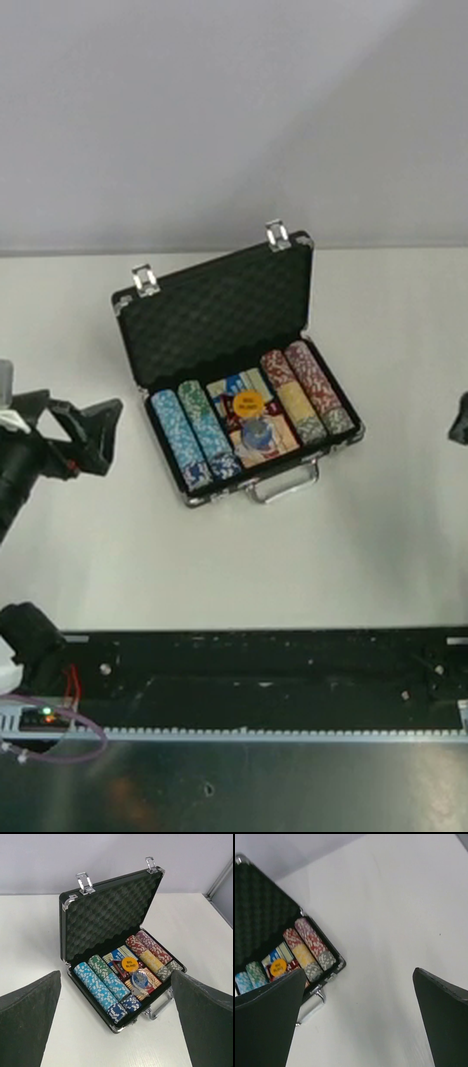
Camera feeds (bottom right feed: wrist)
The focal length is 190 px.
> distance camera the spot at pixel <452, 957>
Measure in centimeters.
roughly 39.7 centimeters
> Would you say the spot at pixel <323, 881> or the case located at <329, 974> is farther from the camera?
the spot at pixel <323, 881>
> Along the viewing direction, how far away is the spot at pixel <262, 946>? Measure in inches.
roughly 21.9 inches
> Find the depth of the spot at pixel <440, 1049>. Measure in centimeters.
roughly 9.9 centimeters
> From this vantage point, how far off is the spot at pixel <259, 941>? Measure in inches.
roughly 21.5 inches
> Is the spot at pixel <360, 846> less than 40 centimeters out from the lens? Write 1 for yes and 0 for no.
0
